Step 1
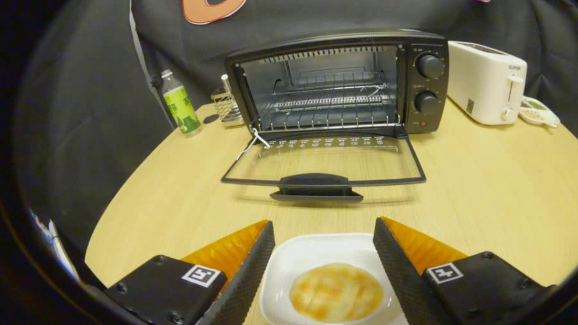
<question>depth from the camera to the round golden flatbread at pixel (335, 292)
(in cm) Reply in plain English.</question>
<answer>The camera's distance to the round golden flatbread at pixel (335, 292) comes out to 12.6 cm.</answer>
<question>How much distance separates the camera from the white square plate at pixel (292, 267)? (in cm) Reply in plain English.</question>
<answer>The depth of the white square plate at pixel (292, 267) is 19.6 cm.</answer>
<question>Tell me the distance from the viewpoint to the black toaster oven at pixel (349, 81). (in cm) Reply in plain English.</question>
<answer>The camera is separated from the black toaster oven at pixel (349, 81) by 44.3 cm.</answer>
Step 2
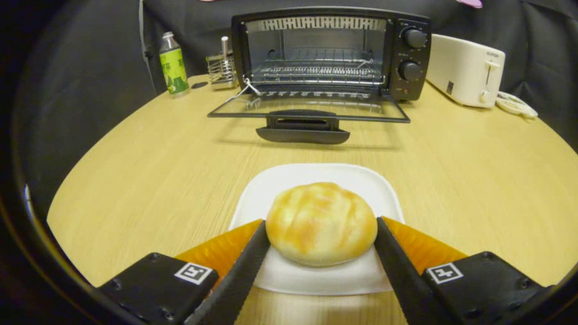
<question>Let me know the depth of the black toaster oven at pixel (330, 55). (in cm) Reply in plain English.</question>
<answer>The black toaster oven at pixel (330, 55) has a depth from the camera of 46.4 cm.</answer>
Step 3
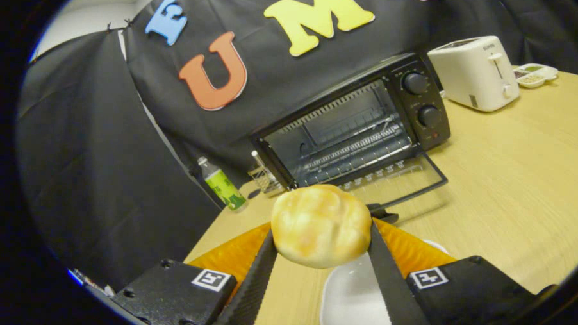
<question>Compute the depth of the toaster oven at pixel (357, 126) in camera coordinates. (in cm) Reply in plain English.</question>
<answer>Seen from the camera, the toaster oven at pixel (357, 126) lies at a depth of 51.7 cm.</answer>
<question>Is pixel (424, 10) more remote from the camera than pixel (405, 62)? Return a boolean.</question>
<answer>True</answer>
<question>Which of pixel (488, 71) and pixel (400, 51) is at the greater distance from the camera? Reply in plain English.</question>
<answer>Of pixel (488, 71) and pixel (400, 51), the one farther from the camera is pixel (400, 51).</answer>
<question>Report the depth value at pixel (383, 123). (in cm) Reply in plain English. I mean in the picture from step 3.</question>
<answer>The distance from the camera to pixel (383, 123) is 43.8 cm.</answer>
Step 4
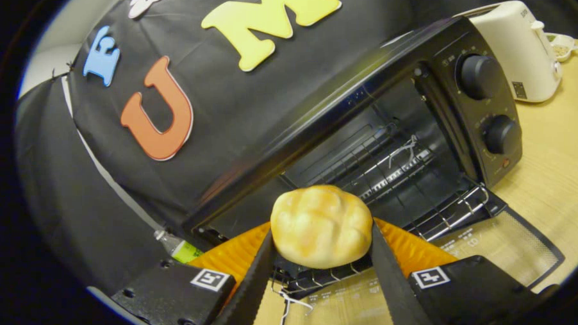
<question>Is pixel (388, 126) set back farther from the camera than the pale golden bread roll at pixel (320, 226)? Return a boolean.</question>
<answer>True</answer>
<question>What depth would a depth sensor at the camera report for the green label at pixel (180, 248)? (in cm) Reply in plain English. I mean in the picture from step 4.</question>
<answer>Seen from the camera, the green label at pixel (180, 248) lies at a depth of 34.8 cm.</answer>
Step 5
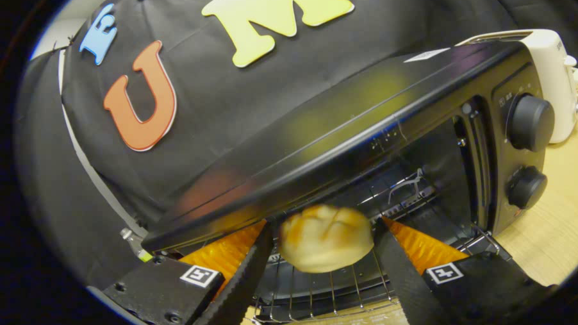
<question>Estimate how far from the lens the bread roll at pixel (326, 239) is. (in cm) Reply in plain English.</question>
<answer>From the lens, the bread roll at pixel (326, 239) is about 12.3 cm away.</answer>
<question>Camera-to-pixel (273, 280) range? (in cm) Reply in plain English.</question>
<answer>From the lens, pixel (273, 280) is about 22.1 cm away.</answer>
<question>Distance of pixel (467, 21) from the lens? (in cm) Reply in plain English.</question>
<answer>The distance from the camera to pixel (467, 21) is 30.8 cm.</answer>
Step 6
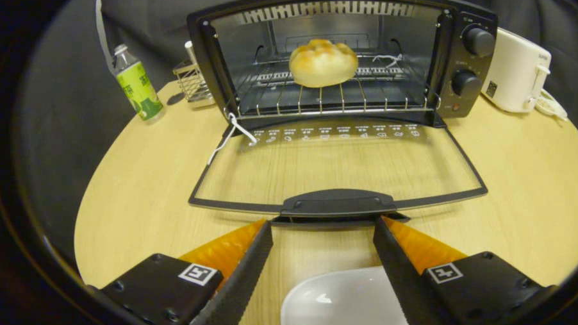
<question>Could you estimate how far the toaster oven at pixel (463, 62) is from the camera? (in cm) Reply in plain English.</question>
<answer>The toaster oven at pixel (463, 62) sits 13.9 cm from the camera.</answer>
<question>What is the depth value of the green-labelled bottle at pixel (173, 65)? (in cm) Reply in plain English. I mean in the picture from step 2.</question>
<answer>The green-labelled bottle at pixel (173, 65) has a depth from the camera of 40.7 cm.</answer>
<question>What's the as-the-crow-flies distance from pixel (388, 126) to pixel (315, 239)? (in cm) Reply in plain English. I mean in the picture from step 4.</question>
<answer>Going straight from pixel (388, 126) to pixel (315, 239) covers 27.8 cm.</answer>
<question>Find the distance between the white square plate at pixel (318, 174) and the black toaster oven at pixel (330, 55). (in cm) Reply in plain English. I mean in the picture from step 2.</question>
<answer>The real-world distance between the white square plate at pixel (318, 174) and the black toaster oven at pixel (330, 55) is approximately 41.8 cm.</answer>
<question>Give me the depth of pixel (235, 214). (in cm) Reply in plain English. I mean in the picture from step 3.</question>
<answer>The depth of pixel (235, 214) is 58.7 cm.</answer>
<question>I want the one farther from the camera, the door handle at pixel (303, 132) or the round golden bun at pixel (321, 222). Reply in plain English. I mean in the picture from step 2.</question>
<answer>Seen from the camera, of the door handle at pixel (303, 132) and the round golden bun at pixel (321, 222) the further one is the door handle.</answer>
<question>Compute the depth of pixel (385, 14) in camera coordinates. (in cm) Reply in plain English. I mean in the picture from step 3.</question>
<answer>The estimated depth of pixel (385, 14) from the camera is 49.3 cm.</answer>
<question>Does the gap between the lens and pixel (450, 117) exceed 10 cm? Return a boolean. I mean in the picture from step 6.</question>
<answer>True</answer>
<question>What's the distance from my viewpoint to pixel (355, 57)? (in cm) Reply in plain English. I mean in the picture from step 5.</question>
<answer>The estimated depth of pixel (355, 57) from the camera is 39.8 cm.</answer>
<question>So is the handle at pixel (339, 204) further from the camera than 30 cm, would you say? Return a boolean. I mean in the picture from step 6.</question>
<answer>False</answer>
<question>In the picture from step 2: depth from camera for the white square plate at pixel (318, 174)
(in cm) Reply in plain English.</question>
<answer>The white square plate at pixel (318, 174) sits 21.1 cm from the camera.</answer>
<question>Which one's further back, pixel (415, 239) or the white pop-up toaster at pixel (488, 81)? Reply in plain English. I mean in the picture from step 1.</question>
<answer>In terms of distance to the camera, between pixel (415, 239) and the white pop-up toaster at pixel (488, 81) the larger belongs to the white pop-up toaster at pixel (488, 81).</answer>
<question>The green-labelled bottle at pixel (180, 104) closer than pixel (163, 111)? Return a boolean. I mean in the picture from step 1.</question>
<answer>True</answer>
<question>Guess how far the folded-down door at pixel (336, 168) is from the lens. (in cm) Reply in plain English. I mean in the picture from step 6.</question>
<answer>The z-distance from the camera to the folded-down door at pixel (336, 168) is 22.1 cm.</answer>
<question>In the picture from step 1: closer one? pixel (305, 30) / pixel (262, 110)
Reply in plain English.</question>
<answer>For pixel (305, 30) versus pixel (262, 110), closer to the camera is pixel (262, 110).</answer>
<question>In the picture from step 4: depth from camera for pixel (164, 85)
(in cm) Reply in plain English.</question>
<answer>The depth of pixel (164, 85) is 54.2 cm.</answer>
